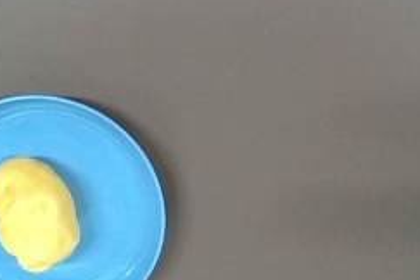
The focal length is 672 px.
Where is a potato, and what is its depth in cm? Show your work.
Location: (34, 213)
Edges: (22, 158), (48, 269)
Size in pixels = sqrt((48 - 22)**2 + (269 - 158)**2) = 114 px
True size ~ 8.8 cm
Depth = focal length * true size / size in pixels = 672 * 8.8 / 114 = 51.9 cm
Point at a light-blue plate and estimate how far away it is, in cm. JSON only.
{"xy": [120, 265], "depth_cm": 55.8}
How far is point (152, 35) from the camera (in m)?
0.526
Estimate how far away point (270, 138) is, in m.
0.539
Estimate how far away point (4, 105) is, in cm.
52.8
